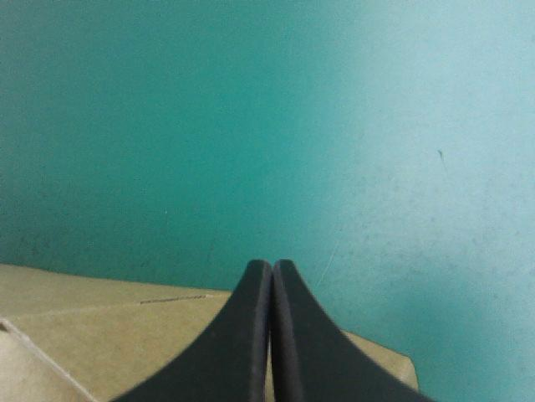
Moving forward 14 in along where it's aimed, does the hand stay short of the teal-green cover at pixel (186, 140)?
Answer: no
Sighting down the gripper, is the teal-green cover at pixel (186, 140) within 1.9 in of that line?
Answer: no
